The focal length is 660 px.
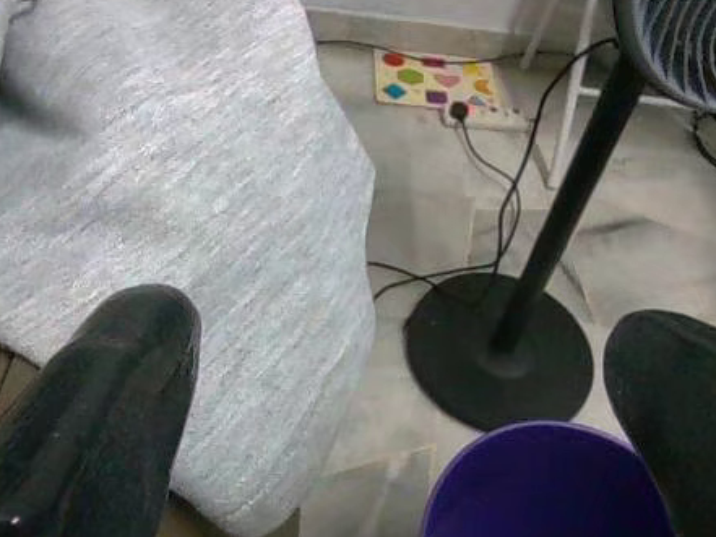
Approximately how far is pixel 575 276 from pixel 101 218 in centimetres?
107.5

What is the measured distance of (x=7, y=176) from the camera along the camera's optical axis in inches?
6.24

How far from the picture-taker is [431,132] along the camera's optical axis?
1.333 m

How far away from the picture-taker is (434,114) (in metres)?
1.368

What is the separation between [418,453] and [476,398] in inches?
4.67

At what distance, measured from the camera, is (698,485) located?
0.078m

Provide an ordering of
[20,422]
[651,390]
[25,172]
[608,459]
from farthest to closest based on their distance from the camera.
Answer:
[608,459]
[25,172]
[651,390]
[20,422]

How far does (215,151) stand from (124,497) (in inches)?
4.97

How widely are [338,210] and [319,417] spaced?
7.3cm

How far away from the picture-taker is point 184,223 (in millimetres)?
170

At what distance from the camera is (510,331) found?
0.962 meters

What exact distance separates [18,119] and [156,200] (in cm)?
4.1

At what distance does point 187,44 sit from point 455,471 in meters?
0.482

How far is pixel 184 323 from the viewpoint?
0.312 feet

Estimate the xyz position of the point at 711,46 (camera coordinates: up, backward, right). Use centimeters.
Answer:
(16.8, -50.3, 26.7)

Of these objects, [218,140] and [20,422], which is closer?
[20,422]

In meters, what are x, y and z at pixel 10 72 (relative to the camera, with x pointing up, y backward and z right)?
(0.051, -0.176, -0.091)

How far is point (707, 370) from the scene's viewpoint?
0.080 metres

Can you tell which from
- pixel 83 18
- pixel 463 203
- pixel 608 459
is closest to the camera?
pixel 83 18

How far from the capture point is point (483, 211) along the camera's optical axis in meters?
1.214

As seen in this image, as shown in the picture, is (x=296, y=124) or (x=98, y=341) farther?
(x=296, y=124)

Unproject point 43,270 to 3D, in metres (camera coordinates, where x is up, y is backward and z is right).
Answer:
(0.000, -0.150, -0.071)

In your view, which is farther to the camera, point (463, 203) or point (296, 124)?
point (463, 203)
